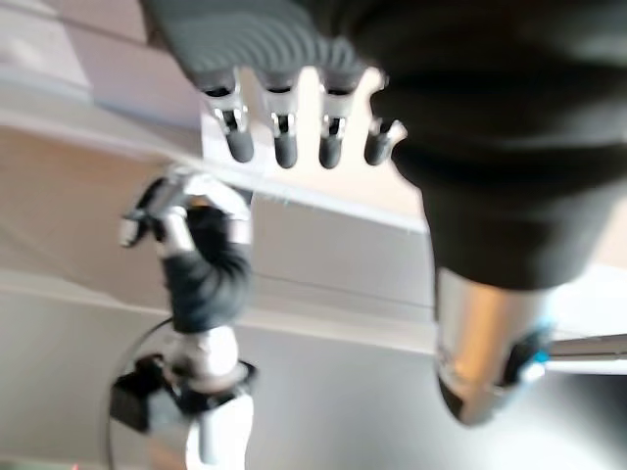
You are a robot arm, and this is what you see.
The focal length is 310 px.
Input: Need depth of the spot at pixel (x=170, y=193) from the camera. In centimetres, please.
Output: About 23.7 cm.
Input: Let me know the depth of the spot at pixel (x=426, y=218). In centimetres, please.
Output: About 8.3 cm.
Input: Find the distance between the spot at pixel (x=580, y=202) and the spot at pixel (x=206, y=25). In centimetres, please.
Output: About 8.6 cm.
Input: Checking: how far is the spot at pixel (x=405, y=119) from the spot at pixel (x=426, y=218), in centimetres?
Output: About 2.8 cm.
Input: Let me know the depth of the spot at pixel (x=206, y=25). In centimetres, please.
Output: About 6.9 cm.
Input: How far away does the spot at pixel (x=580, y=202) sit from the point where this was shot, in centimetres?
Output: About 5.8 cm.
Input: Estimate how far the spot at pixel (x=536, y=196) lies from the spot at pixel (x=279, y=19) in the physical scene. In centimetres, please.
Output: About 6.4 cm.
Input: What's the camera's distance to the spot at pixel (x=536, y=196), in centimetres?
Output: About 5.9 cm.
